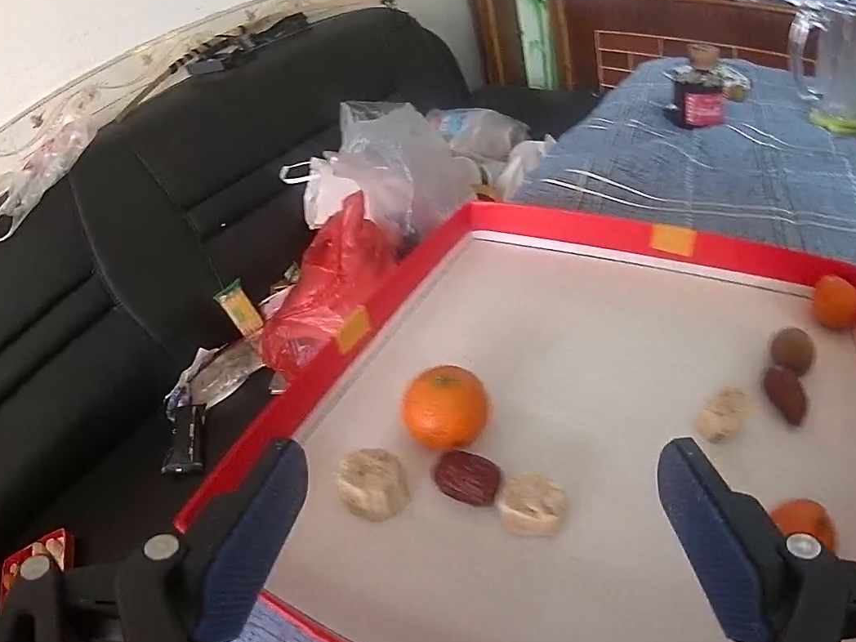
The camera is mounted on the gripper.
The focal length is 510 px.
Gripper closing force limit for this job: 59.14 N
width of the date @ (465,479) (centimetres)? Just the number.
2.5
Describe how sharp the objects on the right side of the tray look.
They look somewhat blurry, with soft edges.
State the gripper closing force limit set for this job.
59.14 N
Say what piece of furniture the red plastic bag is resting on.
A black sofa
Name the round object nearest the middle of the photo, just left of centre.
An orange
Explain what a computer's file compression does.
It encodes data so that a file takes up less storage space.
